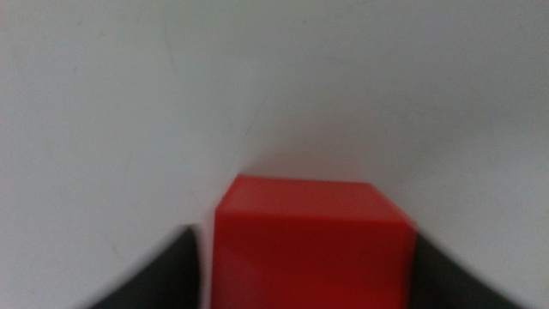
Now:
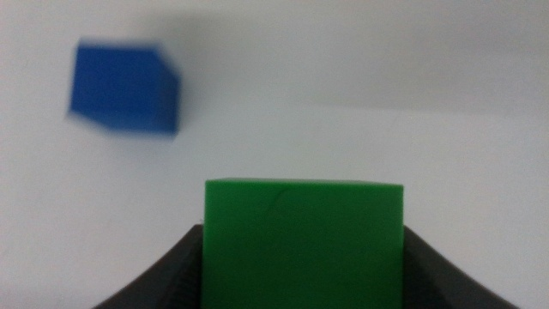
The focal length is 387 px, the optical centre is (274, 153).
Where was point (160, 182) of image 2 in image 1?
out of view
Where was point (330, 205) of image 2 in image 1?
moved
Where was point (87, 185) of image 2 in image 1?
out of view
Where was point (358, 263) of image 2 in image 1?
moved
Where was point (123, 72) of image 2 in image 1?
out of view
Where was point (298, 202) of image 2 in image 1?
moved
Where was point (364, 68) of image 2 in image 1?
out of view
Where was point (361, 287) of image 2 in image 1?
moved
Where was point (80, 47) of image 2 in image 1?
out of view
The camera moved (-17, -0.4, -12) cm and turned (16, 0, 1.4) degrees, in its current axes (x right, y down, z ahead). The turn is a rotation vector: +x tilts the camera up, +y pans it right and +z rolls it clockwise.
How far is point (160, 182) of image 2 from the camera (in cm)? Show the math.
In image 1: out of view, so can't triangulate
Estimated depth ≈ 25.9 cm
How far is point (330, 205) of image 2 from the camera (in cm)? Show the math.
In image 1: it moved, so can't triangulate
Estimated depth ≈ 10.0 cm
